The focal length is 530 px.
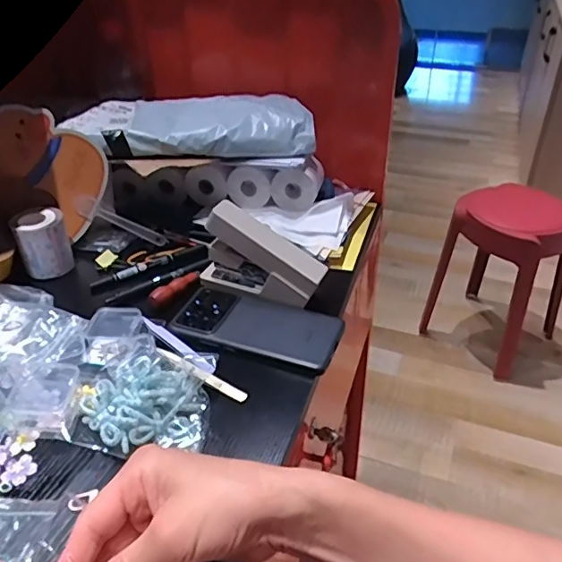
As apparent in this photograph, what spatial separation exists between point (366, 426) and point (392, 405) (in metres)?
0.098

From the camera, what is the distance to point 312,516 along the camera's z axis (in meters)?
0.300

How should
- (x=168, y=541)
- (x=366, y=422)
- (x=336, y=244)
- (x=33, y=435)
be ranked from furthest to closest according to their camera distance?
(x=366, y=422), (x=336, y=244), (x=33, y=435), (x=168, y=541)

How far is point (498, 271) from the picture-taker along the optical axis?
1728 mm

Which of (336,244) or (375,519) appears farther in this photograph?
(336,244)

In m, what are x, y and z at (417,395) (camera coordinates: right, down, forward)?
(0.360, 0.303, 1.393)

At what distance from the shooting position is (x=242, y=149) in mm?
620

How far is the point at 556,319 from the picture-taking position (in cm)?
149.6

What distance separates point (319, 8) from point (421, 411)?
1.037m

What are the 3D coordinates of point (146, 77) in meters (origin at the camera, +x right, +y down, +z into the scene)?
(-0.193, -0.292, 0.757)

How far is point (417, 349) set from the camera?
1.499 meters

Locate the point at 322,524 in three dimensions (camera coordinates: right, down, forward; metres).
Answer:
(0.024, 0.139, 0.302)

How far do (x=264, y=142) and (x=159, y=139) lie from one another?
0.120 m

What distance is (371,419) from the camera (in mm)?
1347

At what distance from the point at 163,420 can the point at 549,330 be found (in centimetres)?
137.0

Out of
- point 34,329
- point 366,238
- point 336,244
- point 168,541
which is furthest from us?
point 366,238

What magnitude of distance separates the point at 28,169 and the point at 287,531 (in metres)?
0.490

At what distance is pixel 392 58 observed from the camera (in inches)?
24.53

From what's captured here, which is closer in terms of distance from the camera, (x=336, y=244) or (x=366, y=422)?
(x=336, y=244)

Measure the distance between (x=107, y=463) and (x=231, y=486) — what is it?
15.3cm

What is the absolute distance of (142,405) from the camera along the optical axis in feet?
1.356

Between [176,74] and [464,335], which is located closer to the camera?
[176,74]

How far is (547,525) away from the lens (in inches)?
44.48
